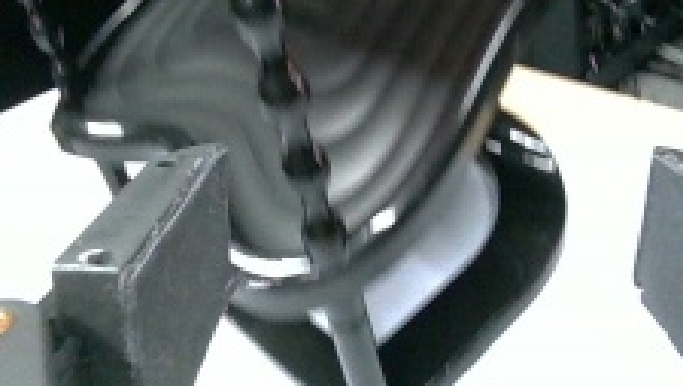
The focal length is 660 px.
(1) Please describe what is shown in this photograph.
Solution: A glossy dark object with a rippled, curved surface and bumpy black posts stands on a pale surface, with gripper jaws visible at the left and right edges.
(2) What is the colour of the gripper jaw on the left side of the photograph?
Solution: Dark grey.
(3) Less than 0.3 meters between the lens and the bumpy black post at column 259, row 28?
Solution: Yep
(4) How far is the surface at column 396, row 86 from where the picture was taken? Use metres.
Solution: 0.268 meters
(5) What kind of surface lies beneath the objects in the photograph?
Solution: A flat, white surface.
